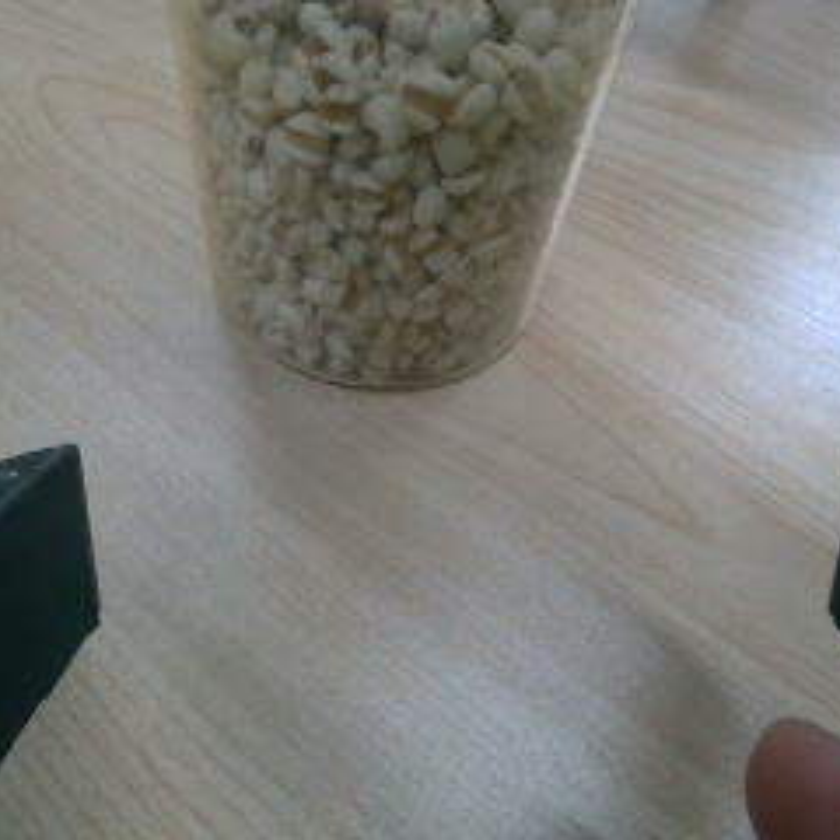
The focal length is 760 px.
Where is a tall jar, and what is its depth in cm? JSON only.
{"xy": [397, 113], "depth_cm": 10.2}
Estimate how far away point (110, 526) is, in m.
0.13
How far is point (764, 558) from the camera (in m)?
0.13
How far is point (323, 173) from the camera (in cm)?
11.0
